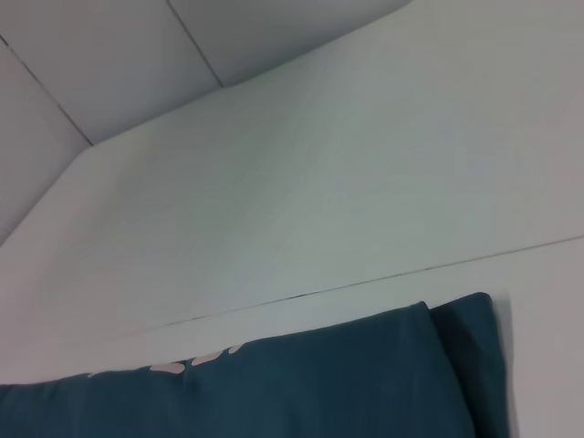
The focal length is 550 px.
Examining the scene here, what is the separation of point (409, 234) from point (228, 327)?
0.572 ft

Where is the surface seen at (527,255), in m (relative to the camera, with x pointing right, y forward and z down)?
(0.155, 0.374, 0.023)

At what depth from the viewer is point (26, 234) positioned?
99.1 cm

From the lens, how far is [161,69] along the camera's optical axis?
1.039 metres

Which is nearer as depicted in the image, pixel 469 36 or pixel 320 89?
pixel 469 36

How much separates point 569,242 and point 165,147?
2.367ft

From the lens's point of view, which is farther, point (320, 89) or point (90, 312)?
point (320, 89)

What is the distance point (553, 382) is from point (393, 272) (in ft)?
0.485

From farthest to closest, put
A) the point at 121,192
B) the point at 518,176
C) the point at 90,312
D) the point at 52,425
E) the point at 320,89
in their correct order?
the point at 121,192 > the point at 320,89 > the point at 90,312 > the point at 52,425 > the point at 518,176

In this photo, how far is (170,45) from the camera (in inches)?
39.22

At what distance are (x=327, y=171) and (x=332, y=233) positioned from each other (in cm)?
11.2

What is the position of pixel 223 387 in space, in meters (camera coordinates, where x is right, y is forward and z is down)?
(-0.057, 0.428, 0.129)

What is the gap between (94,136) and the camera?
1.213 metres

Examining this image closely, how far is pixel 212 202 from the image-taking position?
688 mm

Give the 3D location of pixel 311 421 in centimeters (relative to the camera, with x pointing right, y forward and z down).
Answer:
(0.9, 35.9, 13.0)

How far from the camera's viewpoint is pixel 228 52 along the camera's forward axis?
972mm

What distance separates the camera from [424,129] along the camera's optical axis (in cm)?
55.8

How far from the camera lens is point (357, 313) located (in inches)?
16.20

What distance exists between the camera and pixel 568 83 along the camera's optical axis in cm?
49.3

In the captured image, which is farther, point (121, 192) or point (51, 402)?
point (121, 192)

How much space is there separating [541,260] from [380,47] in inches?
19.39

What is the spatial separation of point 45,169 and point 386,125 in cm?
81.3

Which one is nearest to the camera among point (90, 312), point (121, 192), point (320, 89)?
point (90, 312)
